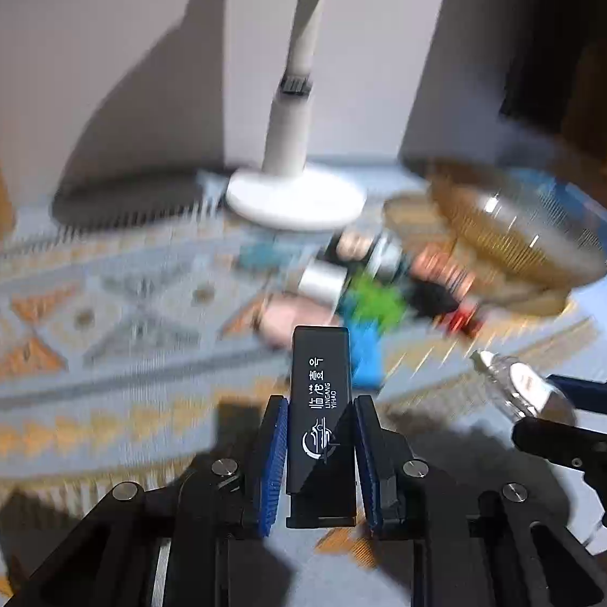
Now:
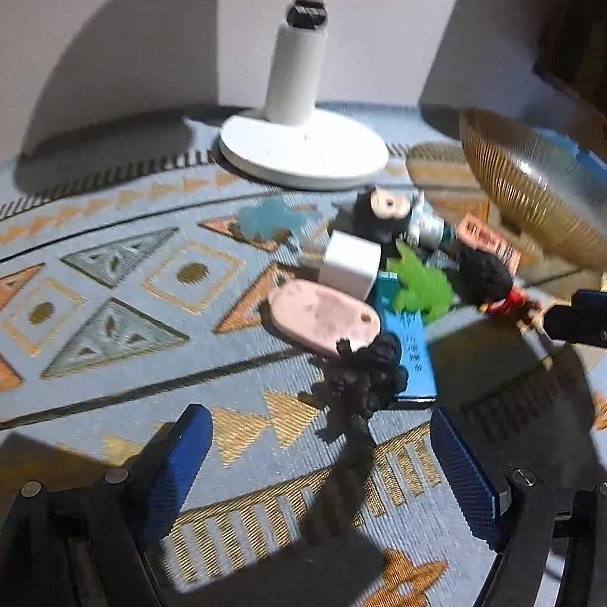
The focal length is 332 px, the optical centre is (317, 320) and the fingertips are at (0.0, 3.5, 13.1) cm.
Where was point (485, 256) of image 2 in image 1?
[436, 281]
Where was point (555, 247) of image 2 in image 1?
[516, 271]
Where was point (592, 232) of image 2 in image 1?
[551, 260]
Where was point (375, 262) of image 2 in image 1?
[339, 284]
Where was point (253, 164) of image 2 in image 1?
[253, 210]
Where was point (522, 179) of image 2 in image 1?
[484, 216]
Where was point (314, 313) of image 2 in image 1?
[292, 323]
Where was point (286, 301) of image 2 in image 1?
[273, 314]
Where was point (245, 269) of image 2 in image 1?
[244, 292]
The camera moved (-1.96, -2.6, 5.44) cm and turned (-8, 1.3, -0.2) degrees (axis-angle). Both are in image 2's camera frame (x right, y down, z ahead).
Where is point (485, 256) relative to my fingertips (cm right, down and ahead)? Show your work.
In image 1: (436, 281)
Lens distortion: too large to triangulate
Depth ≈ 19.5 cm
Right of the camera ≈ 11.0 cm
Down from the camera ≈ -4.2 cm
From the fingertips = (right, down, depth) - fingertips = (11.0, -4.2, 19.5) - (0.0, 3.5, 13.1) = (11.0, -7.7, 6.4) cm
Between the fingers? no
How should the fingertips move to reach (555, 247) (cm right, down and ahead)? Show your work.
In image 1: (516, 271)
Lens distortion: too large to triangulate
Depth ≈ 22.8 cm
Right of the camera ≈ 20.5 cm
Down from the camera ≈ -6.3 cm
From the fingertips = (right, down, depth) - fingertips = (20.5, -6.3, 22.8) - (0.0, 3.5, 13.1) = (20.5, -9.8, 9.7) cm
Between the fingers? no
